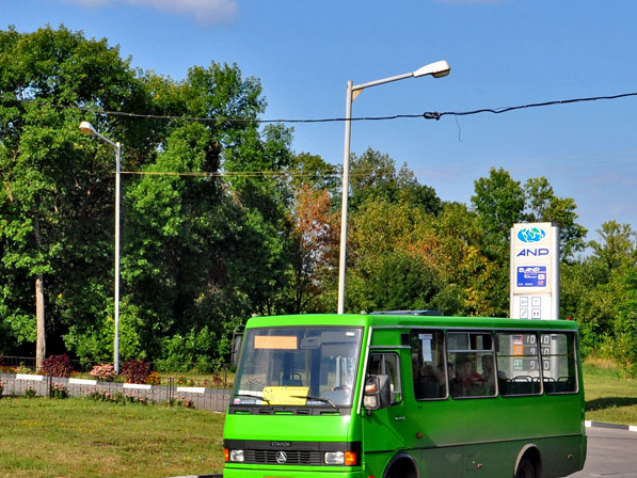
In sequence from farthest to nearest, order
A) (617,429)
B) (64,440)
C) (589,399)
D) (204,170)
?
1. (204,170)
2. (589,399)
3. (617,429)
4. (64,440)

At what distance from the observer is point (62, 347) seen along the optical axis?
62.1 meters

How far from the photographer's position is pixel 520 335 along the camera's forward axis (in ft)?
60.9

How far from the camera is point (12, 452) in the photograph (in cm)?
2165

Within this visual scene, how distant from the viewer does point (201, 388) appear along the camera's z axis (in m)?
41.4

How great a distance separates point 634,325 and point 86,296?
1269 inches

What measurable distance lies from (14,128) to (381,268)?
2053 cm

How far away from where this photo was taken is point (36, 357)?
184ft

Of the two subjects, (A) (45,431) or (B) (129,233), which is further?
(B) (129,233)

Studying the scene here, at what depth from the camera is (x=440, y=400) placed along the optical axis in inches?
655

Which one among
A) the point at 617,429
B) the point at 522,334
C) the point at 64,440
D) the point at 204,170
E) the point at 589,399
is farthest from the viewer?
the point at 204,170

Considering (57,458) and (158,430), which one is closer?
(57,458)

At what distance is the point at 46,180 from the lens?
5525cm

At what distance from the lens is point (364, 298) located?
7135 cm

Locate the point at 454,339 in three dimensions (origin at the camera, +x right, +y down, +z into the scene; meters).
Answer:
(1.94, 1.44, 17.16)

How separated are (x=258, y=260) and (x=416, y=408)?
52386 millimetres

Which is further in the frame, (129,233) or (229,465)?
(129,233)

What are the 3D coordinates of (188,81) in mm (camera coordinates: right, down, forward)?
(-8104, -9809, 75717)

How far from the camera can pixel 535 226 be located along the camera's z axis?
3899 cm

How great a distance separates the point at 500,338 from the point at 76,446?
9056 millimetres

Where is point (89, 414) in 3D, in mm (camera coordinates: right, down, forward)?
(-5603, 4293, 29688)

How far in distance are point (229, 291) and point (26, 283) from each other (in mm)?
12216

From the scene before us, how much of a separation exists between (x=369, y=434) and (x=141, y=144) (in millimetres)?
56336
